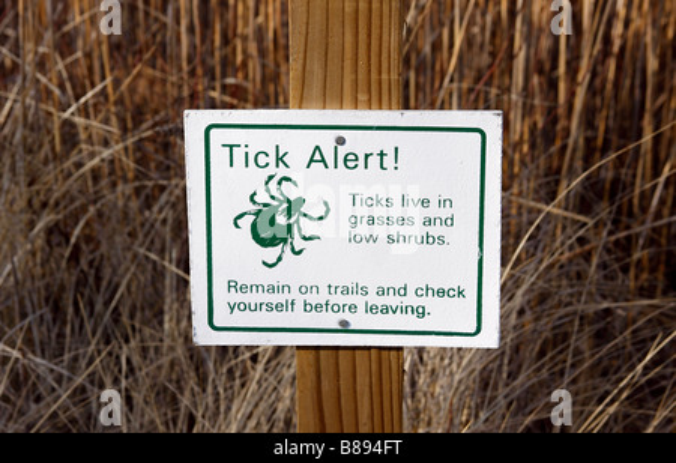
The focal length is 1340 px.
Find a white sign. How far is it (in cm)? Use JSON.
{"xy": [344, 226], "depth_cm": 109.8}
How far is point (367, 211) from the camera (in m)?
1.09
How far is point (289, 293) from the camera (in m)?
1.11
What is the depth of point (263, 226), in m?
1.10
